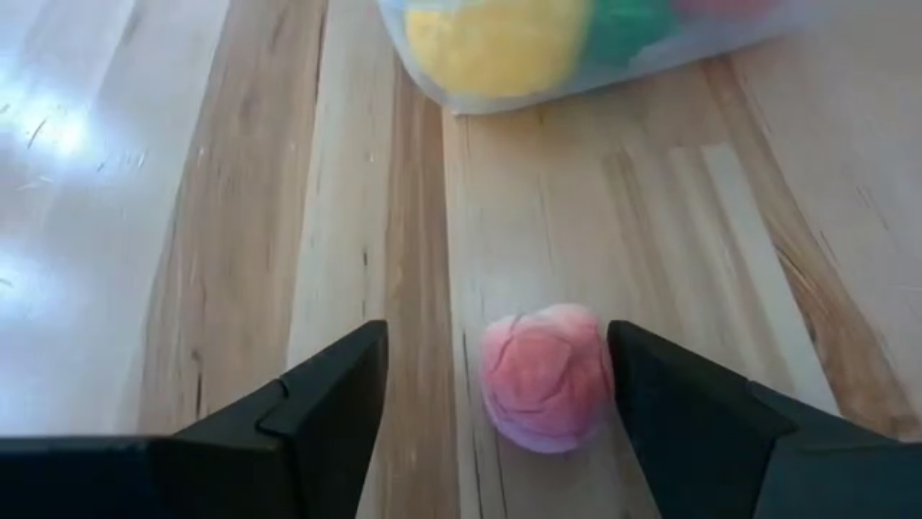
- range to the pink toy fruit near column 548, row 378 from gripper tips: 2.2 cm
